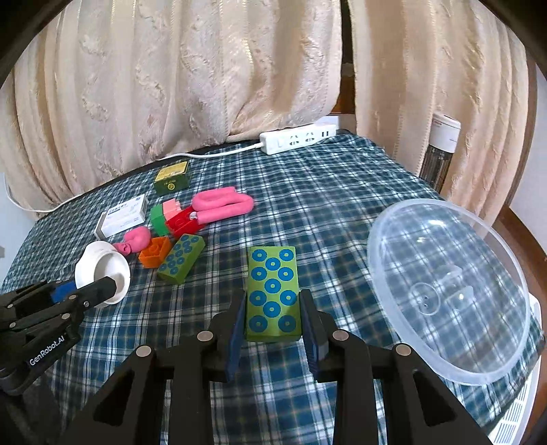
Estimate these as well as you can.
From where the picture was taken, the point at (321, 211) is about 10.3 in away.
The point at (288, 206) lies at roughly 10.8 in from the camera.
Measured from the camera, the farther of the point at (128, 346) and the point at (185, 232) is the point at (185, 232).
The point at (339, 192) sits 11.4 in from the camera.
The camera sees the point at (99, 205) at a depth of 14.4 in.
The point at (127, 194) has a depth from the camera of 14.6 in.
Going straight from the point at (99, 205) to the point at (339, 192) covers 20.3 in.
